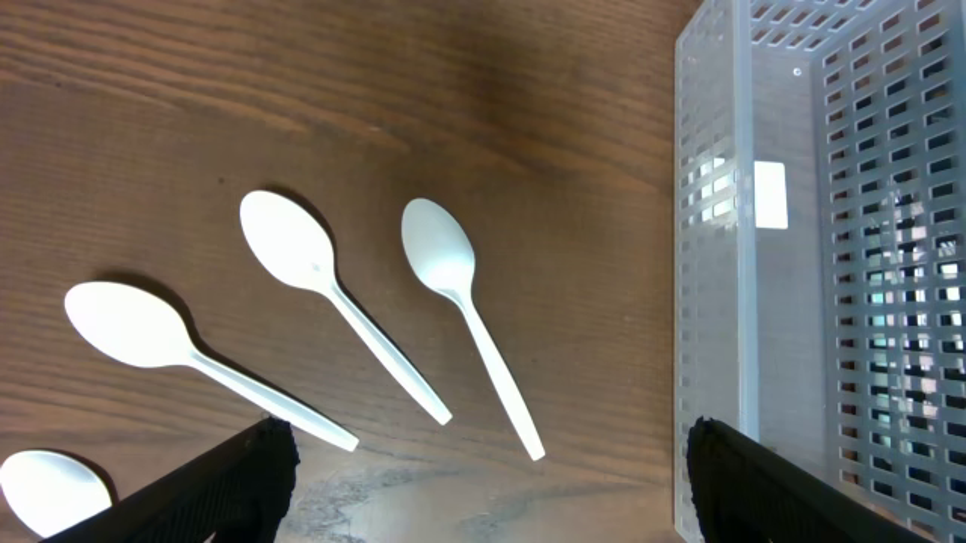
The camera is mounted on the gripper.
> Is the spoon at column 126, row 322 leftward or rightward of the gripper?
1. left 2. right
1.
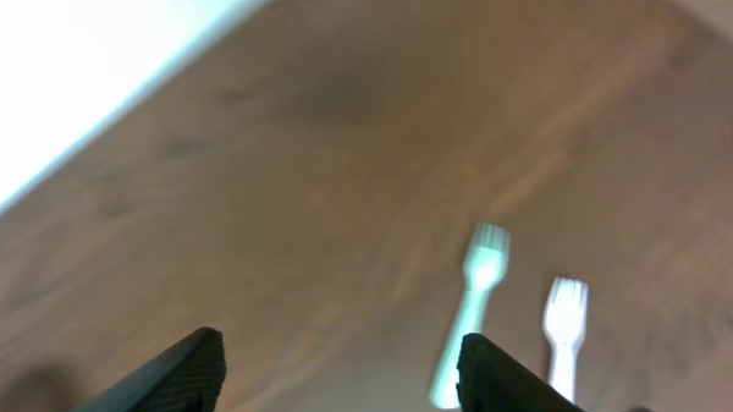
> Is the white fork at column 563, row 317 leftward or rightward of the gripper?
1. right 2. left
1.
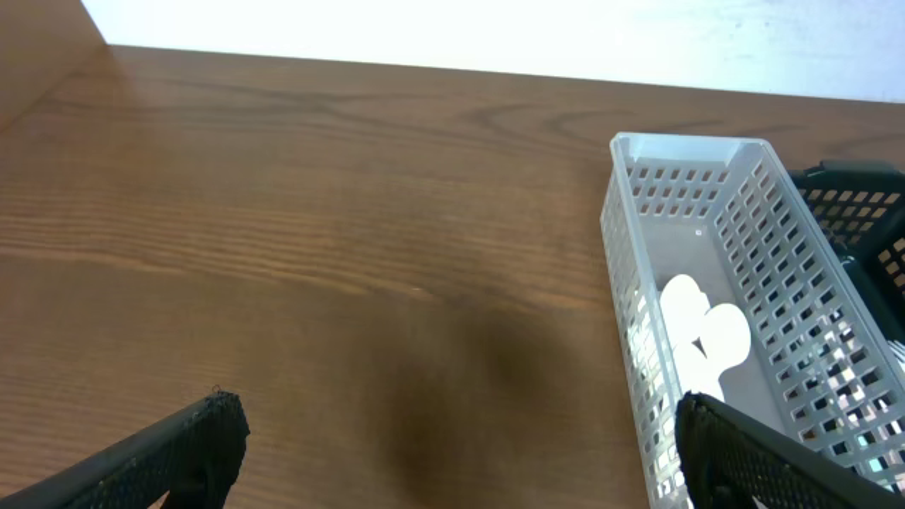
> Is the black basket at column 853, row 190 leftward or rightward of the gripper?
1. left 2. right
2.
